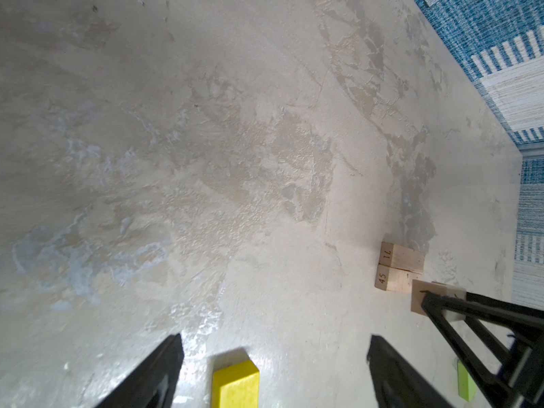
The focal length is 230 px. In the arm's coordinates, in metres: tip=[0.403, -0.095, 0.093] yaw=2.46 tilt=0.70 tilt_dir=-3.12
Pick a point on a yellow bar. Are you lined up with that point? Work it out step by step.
Yellow bar: pixel (235, 384)
Where the gripper would land, going straight down: (212, 271)
Error right in the picture ≈ 0.009 m
Error up in the picture ≈ -0.070 m
Picture right, in the arm's axes = (cos(yaw), sin(yaw)) = (cos(2.46), sin(2.46)) = (-0.777, 0.630)
Picture up, in the arm's axes = (-sin(yaw), cos(yaw)) = (-0.630, -0.777)
Move = error right · picture right + error up · picture up = 0.009 · (-0.777, 0.630) + (-0.070) · (-0.630, -0.777) = (0.037, 0.060) m
New position = tip + move = (0.403, -0.095) + (0.037, 0.060) = (0.440, -0.035) m
Length of the move = √(0.037² + 0.060²) = 0.070 m
Lined up (within 0.02 m)? 0.070 ≥ 0.02, so no
